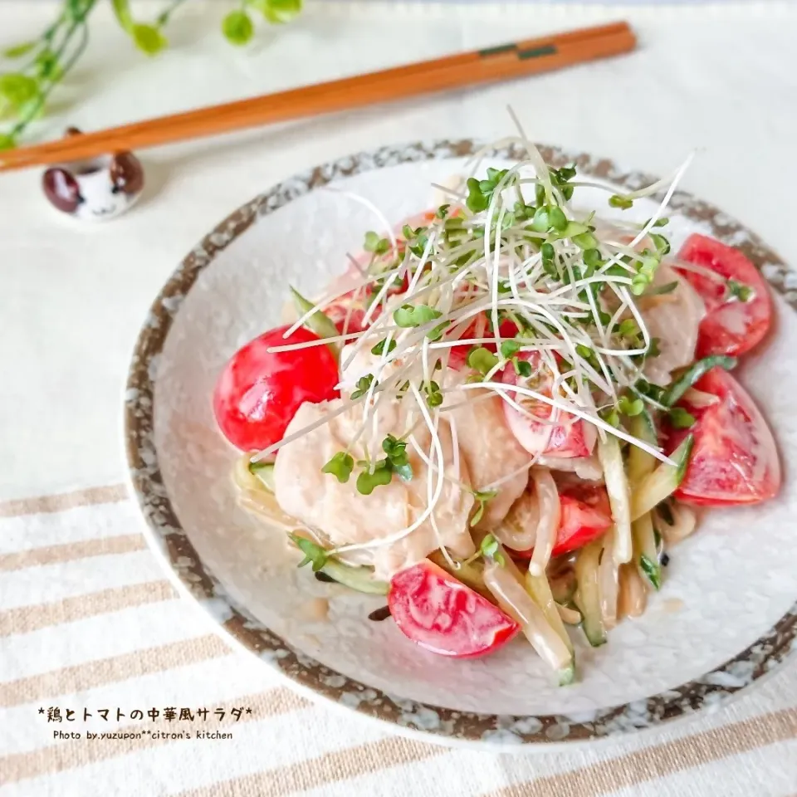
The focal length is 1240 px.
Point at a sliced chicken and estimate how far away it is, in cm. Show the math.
Location: (383, 502)
Edges: (284, 446), (471, 540)
Apparent size = sqrt((471 - 284)^2 + (540 - 446)^2) = 209 px
Physical size ≈ 5.9 cm
Distance = focal length * physical size / apparent size = 1240 * 5.9 / 209 = 35.0 cm
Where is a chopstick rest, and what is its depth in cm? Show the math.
Location: (95, 185)
Edges: (43, 191), (143, 180)
Apparent size = sqrt((143 - 43)^2 + (191 - 180)^2) = 101 px
Physical size ≈ 3.7 cm
Distance = focal length * physical size / apparent size = 1240 * 3.7 / 101 = 45.4 cm
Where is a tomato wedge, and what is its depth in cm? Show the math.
Location: (726, 447)
Edges: (715, 368), (735, 502)
Apparent size = sqrt((735 - 715)^2 + (502 - 368)^2) = 135 px
Physical size ≈ 4.0 cm
Distance = focal length * physical size / apparent size = 1240 * 4.0 / 135 = 36.7 cm
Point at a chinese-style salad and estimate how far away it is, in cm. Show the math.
Location: (505, 411)
Edges: (243, 502), (770, 315)
Apparent size = sqrt((770 - 243)^2 + (502 - 315)^2) = 559 px
Physical size ≈ 16.1 cm
Distance = focal length * physical size / apparent size = 1240 * 16.1 / 559 = 35.7 cm
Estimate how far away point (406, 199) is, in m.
0.427
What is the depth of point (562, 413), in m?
0.349
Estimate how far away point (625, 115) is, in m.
0.510
